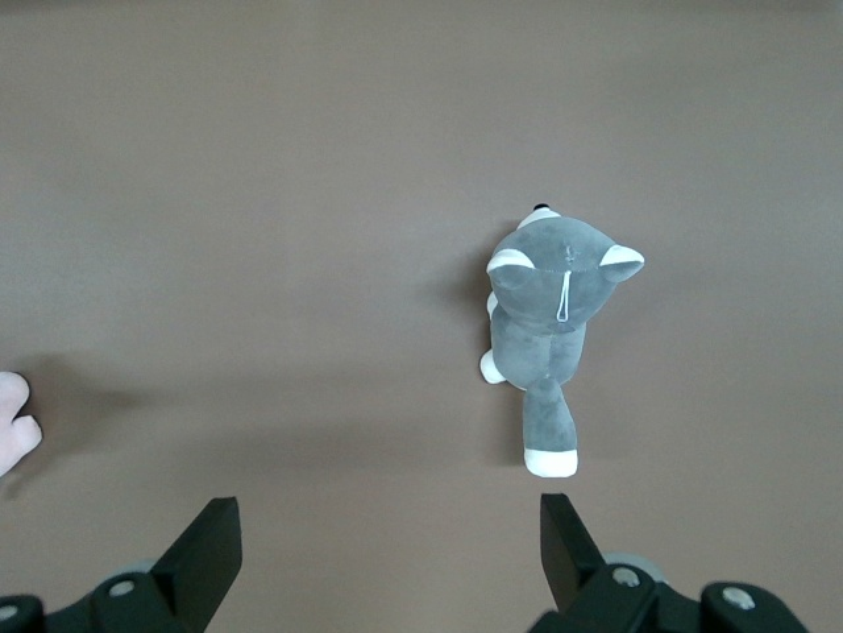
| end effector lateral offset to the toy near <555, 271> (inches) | right: 5.0 |
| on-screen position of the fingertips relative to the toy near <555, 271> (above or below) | below |
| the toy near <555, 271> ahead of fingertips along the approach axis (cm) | 29.2 |
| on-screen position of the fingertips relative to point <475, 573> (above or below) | above |
